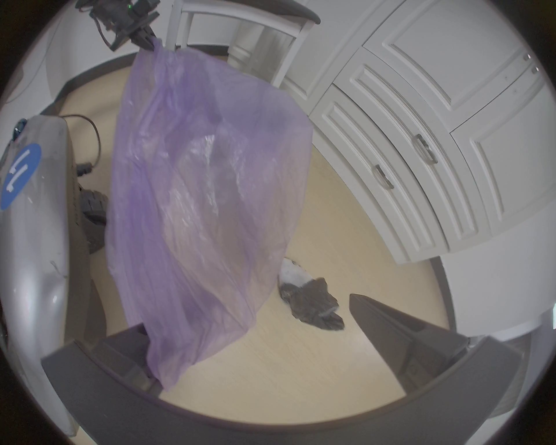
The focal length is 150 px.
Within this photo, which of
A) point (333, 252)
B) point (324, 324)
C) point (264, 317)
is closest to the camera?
point (324, 324)

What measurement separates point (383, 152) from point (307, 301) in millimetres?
547

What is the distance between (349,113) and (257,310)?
0.697 m

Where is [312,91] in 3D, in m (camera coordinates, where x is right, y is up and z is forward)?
(0.144, 0.545, 0.494)

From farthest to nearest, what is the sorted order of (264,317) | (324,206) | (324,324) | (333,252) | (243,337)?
(324,206) > (333,252) > (264,317) > (243,337) > (324,324)

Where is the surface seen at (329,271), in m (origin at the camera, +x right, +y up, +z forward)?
(0.157, -0.147, 0.430)

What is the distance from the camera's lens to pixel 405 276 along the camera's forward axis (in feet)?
2.007

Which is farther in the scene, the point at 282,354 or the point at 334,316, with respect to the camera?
the point at 282,354

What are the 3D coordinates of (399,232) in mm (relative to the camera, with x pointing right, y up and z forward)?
(513, -42, 524)

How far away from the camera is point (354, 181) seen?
592 millimetres

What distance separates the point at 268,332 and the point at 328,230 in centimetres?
35.2

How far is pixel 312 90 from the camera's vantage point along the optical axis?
488 millimetres

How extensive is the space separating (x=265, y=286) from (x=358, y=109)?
25.48 inches

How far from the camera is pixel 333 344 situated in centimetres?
34.4

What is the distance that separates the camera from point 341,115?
1.566 ft

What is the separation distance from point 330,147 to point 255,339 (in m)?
0.722

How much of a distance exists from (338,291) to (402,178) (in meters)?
0.451

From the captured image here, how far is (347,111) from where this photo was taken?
453 mm

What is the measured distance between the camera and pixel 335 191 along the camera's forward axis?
22.90 inches

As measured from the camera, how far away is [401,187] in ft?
1.473

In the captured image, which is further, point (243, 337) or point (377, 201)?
point (377, 201)

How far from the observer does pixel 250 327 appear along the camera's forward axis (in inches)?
11.36
